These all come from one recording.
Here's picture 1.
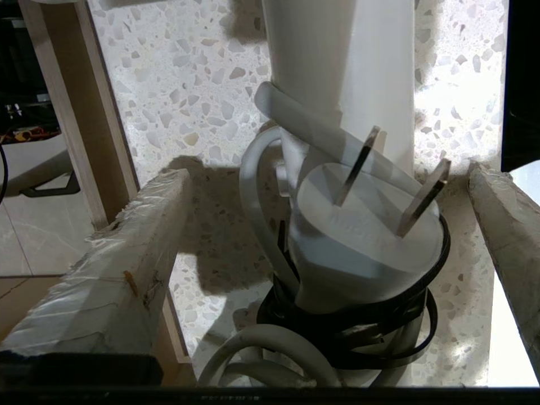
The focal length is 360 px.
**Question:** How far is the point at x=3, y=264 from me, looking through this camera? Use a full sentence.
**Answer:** The camera sees the point at x=3, y=264 at a depth of 94.9 centimetres.

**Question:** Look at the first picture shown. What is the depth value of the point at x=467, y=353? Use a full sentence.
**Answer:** The distance between the lens and the point at x=467, y=353 is 15.1 centimetres.

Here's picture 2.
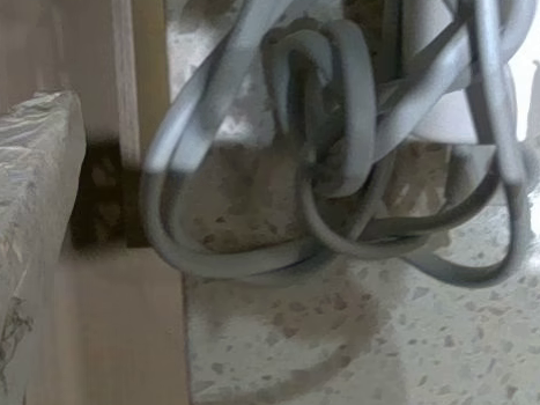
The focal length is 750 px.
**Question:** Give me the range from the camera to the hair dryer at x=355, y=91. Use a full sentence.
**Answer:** The estimated depth of the hair dryer at x=355, y=91 from the camera is 16.6 centimetres.

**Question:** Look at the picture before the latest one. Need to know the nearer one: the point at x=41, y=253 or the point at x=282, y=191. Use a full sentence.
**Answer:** Measured from the camera, the closer of the point at x=41, y=253 and the point at x=282, y=191 is the point at x=282, y=191.

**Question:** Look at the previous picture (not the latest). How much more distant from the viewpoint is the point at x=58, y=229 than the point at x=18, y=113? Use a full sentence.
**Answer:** The depth offset of the point at x=58, y=229 relative to the point at x=18, y=113 is 16.5 centimetres.

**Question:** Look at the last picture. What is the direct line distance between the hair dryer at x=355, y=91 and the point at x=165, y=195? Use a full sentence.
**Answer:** Going straight from the hair dryer at x=355, y=91 to the point at x=165, y=195 covers 5.1 centimetres.

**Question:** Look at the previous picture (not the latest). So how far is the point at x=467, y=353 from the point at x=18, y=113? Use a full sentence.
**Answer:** The direct distance between the point at x=467, y=353 and the point at x=18, y=113 works out to 86.3 centimetres.

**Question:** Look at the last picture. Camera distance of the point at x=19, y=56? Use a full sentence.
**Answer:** The camera sees the point at x=19, y=56 at a depth of 78.2 centimetres.

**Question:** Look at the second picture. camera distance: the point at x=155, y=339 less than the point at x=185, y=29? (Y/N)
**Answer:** N.

